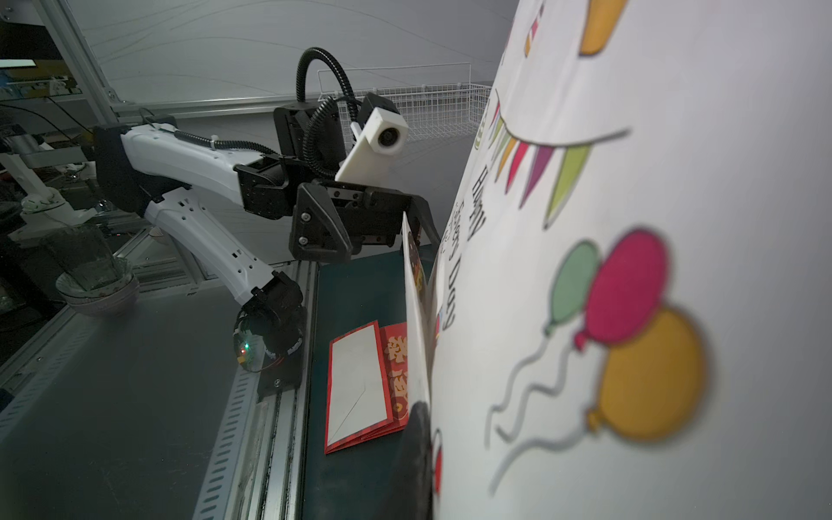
### In the direction the fingers point, how far is the paper @ 359,410 ahead of the jaws?
[a] 9.7 inches
[b] 2.5 inches
[c] 4.9 inches
[a] 9.7 inches

### Should the TCP slide left or right to align with the paper @ 359,410?
[a] right
[b] left
[b] left

